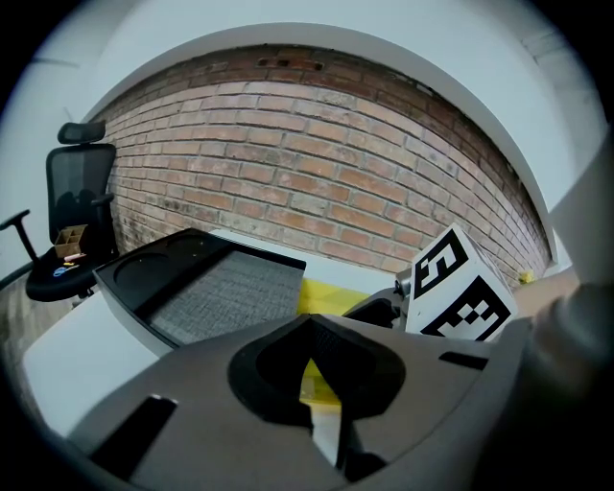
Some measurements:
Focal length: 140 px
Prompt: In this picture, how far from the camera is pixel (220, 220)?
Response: around 18.7 inches

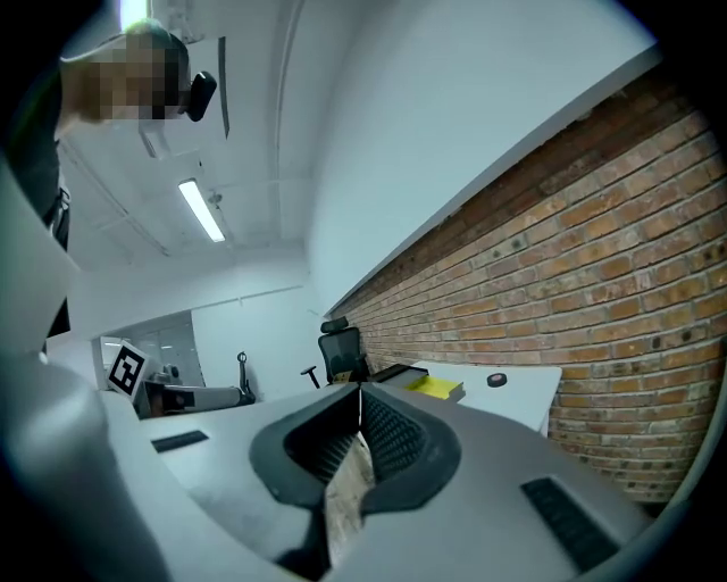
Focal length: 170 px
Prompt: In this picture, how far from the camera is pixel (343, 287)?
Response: around 68.2 inches

